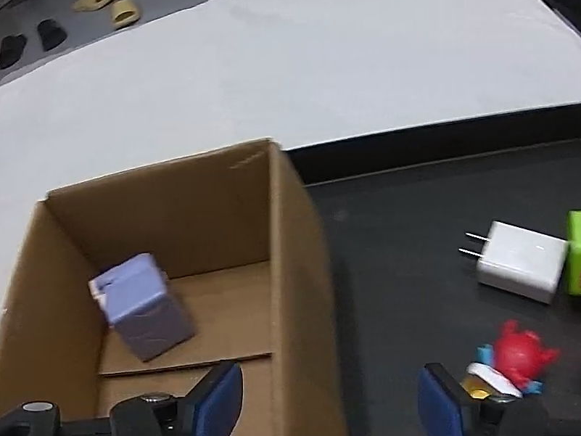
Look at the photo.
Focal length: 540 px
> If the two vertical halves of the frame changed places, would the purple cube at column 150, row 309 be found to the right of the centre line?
yes
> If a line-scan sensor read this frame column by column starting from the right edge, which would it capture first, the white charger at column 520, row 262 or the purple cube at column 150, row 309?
the white charger
